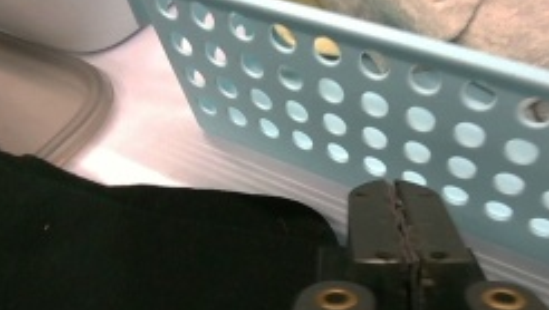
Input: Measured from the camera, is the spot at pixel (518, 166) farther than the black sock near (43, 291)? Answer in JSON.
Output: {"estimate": false}
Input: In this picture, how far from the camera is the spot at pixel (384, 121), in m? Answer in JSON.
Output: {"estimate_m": 0.149}
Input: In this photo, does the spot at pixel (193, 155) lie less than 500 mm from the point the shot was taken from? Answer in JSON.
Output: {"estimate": true}
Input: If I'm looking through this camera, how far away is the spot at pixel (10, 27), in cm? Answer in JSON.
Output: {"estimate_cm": 28.2}
